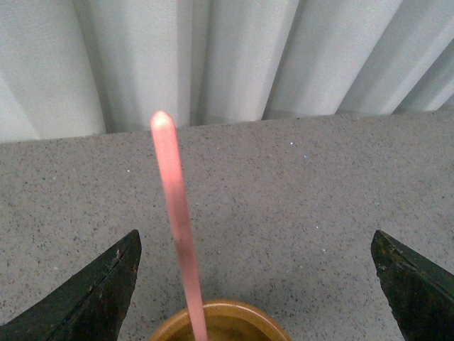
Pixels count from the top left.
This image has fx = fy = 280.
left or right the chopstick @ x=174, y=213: left
